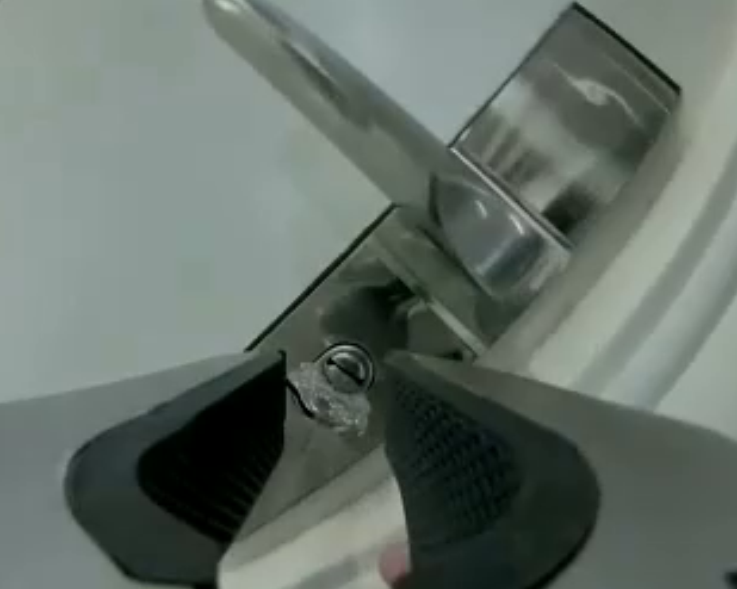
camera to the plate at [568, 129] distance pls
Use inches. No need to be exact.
Its depth is about 5 inches.
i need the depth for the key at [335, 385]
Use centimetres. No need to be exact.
Maybe 15 centimetres.
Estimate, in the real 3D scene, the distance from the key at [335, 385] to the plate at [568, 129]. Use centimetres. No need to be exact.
Somewhere around 15 centimetres.
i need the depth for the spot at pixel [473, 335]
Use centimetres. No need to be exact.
14 centimetres, roughly.
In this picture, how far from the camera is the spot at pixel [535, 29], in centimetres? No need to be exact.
13 centimetres from the camera.
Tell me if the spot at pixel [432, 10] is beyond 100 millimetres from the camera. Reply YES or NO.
YES
